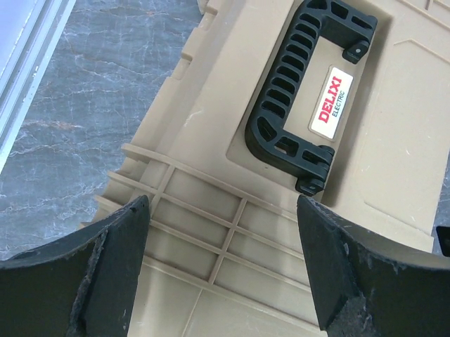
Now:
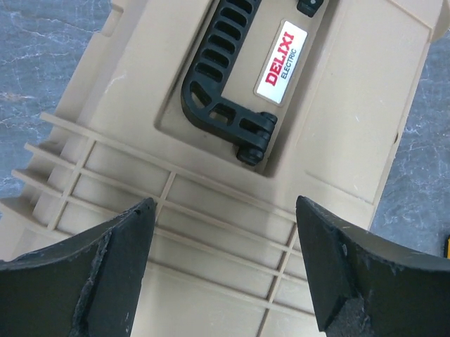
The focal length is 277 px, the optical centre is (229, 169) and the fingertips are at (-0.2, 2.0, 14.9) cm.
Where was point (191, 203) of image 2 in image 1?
[260, 229]
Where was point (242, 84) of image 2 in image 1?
[298, 121]
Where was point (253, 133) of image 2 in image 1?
[315, 164]
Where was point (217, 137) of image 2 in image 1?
[277, 168]
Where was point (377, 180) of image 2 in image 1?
[433, 212]
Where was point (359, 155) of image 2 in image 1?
[414, 186]
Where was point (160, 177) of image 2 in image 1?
[232, 204]
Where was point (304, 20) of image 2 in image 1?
[349, 66]
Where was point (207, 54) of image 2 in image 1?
[271, 94]
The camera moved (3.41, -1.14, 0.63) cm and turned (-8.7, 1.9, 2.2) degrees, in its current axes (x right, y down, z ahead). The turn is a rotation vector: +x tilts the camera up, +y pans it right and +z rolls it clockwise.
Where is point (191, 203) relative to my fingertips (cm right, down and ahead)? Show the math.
In image 1: (260, 229)
Lens distortion: small
With the camera's turn undone = (260, 229) rotated by (8.7, -1.9, -2.2) degrees = (252, 185)
Shift in x = 252 - 191 = 61 px
Pixels from centre = 252 - 229 = 23 px
Depth = (focal length * move right - pixels from centre * move ahead) / shift = (277 * 3.41 - 23 * 0.63) / 61 = (944.57 - 14.49) / 61 = 930.08 / 61 = 15.2 cm
Right of the camera = (x - centre x) * depth / focal length = (191 - 229) * 15.2 / 277 = -2.1 cm
Down from the camera = (y - centre y) * depth / focal length = (203 - 169) * 15.2 / 277 = 1.9 cm
From the fingertips = (right, down, depth) - fingertips = (-2.1, 1.9, 15.2) - (-0.2, 2.0, 14.9) = (-1.9, -0.1, 0.3) cm
If I closed now, would that point be between the fingertips? yes
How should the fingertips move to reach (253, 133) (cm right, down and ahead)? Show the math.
In image 1: (315, 164)
Lens distortion: small
With the camera's turn undone = (315, 164) rotated by (8.7, -1.9, -2.2) degrees = (305, 119)
Shift in x = 305 - 253 = 52 px
Pixels from centre = 305 - 229 = 76 px
Depth = (focal length * move right - pixels from centre * move ahead) / shift = (277 * 3.41 - 76 * 0.63) / 52 = (944.57 - 47.88) / 52 = 896.69 / 52 = 17.2 cm
Right of the camera = (x - centre x) * depth / focal length = (253 - 229) * 17.2 / 277 = 1.5 cm
Down from the camera = (y - centre y) * depth / focal length = (133 - 169) * 17.2 / 277 = -2.2 cm
From the fingertips = (right, down, depth) - fingertips = (1.5, -2.2, 17.2) - (-0.2, 2.0, 14.9) = (1.7, -4.2, 2.3) cm
If I closed now, would that point be between the fingertips? no
